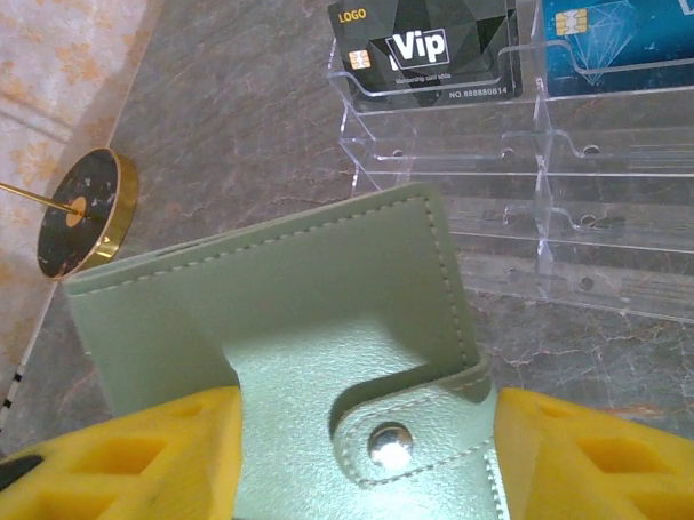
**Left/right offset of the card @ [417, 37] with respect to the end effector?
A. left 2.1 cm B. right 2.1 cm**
B. right 2.1 cm

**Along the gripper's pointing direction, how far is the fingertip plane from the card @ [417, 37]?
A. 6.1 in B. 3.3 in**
A. 6.1 in

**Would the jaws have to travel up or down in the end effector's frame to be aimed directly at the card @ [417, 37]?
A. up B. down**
A. up

